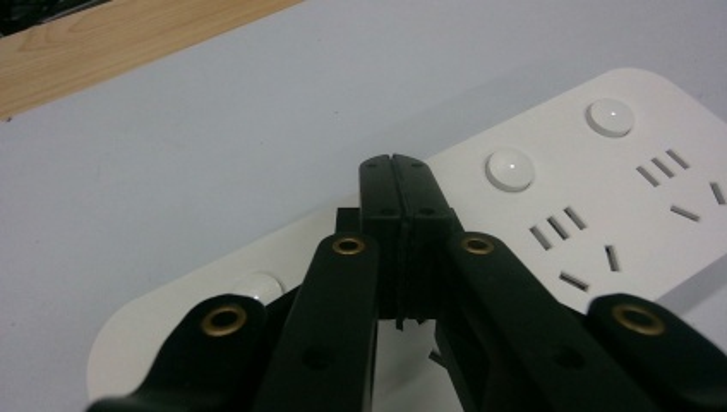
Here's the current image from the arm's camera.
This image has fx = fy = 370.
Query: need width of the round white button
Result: ~1.5 cm
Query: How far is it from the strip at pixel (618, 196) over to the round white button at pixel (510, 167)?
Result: ~3.3 cm
